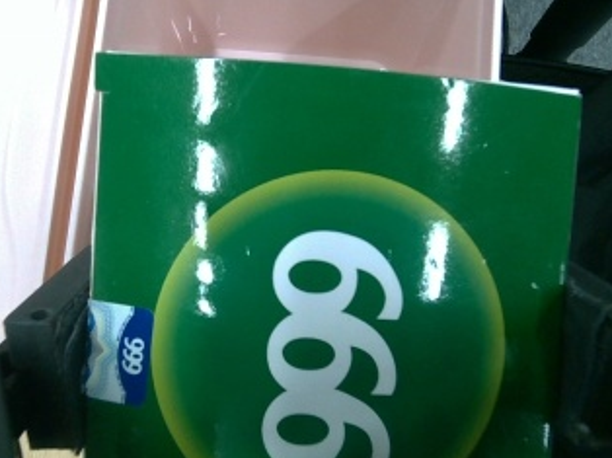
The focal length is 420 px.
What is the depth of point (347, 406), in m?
0.070
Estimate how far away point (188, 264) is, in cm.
6.9
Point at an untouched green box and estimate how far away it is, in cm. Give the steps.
Pixel: (336, 201)
Edge pixels: (95, 257), (564, 274)
Apparent size = sqrt((564 - 95)**2 + (274 - 257)**2) = 469 px
Actual size ~ 7.8 cm
Distance from the camera = focal length * actual size / apparent size = 420 * 7.8 / 469 = 7.0 cm
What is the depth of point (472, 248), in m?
0.069
